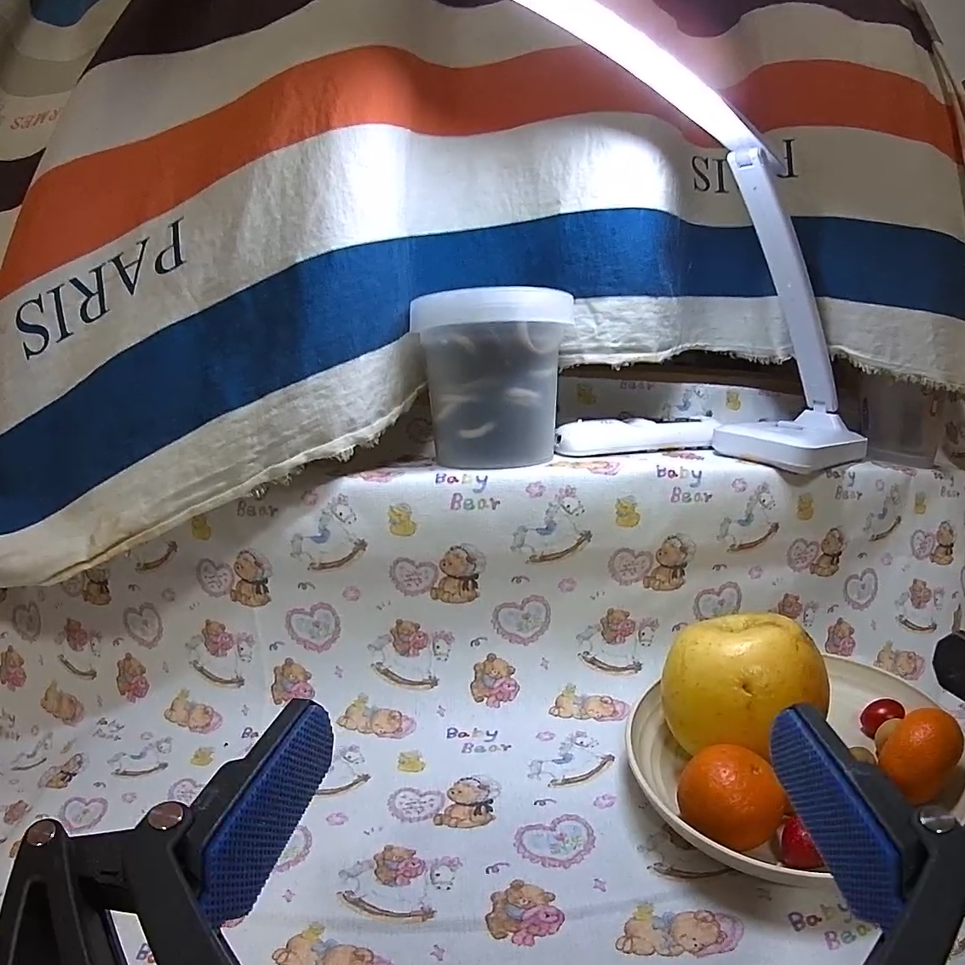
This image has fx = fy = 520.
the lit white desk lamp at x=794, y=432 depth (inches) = 13.4
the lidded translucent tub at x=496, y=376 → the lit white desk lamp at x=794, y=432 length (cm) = 21.3
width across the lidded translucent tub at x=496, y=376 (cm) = 8.1
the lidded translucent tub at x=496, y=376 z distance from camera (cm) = 29.2
